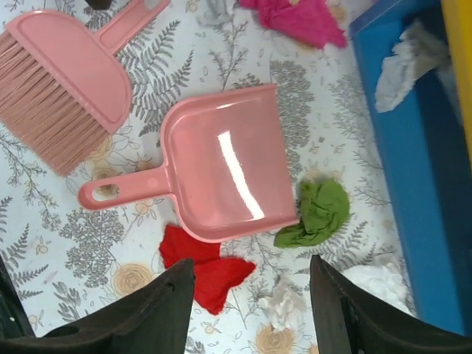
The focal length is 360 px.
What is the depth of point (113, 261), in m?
0.358
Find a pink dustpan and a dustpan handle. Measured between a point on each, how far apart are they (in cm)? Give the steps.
Pink dustpan: at (223, 171), depth ≈ 36.3 cm
Dustpan handle: at (138, 186), depth ≈ 32.0 cm
Difference across the image ≈ 7.6 cm
Depth difference = 36.3 - 32.0 = 4.3 cm
Straight-line distance = sqrt(difference across the image^2 + depth difference^2) = sqrt(7.6^2 + 4.3^2) = 8.7 cm
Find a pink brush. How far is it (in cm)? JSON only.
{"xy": [49, 77], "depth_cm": 31.4}
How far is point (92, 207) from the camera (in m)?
0.304
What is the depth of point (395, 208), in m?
0.405
